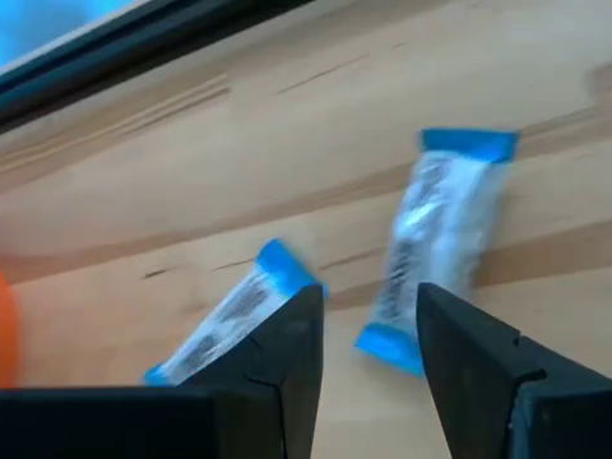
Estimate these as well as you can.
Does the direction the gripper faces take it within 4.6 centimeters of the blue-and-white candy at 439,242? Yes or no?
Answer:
yes
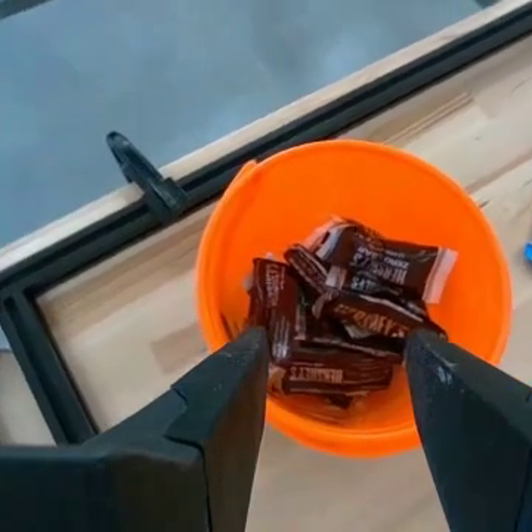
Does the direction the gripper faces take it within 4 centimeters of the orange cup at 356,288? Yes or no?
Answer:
no
